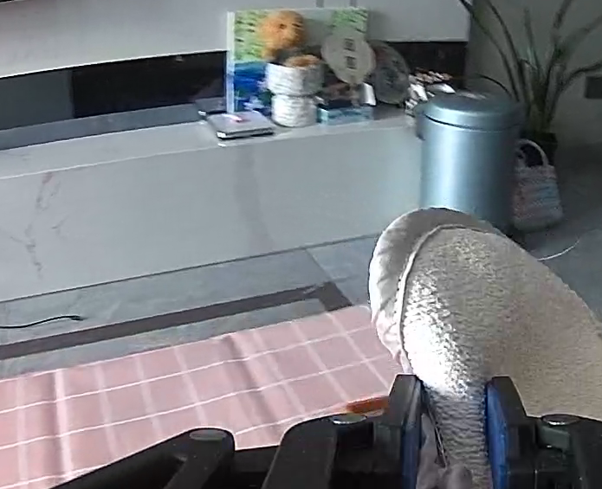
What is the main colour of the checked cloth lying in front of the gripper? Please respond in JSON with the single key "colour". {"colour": "pink"}
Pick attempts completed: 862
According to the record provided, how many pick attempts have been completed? A total of 862 pick attempts have been completed.
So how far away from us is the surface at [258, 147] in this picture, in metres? 1.53 meters or so.
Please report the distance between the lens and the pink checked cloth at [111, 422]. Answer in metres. Around 0.47 meters.
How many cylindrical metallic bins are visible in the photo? There is one cylindrical metallic bin visible.
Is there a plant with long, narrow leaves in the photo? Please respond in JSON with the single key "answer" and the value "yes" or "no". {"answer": "yes"}
